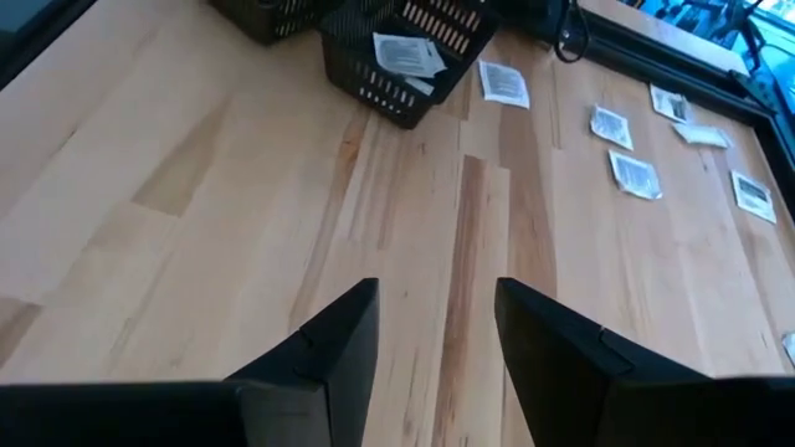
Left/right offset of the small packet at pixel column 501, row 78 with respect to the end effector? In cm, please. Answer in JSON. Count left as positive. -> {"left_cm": -8.8}
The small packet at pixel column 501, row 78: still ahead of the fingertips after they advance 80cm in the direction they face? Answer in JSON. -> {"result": false}
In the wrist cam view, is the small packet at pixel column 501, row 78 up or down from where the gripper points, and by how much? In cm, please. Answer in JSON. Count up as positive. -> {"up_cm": 5.0}
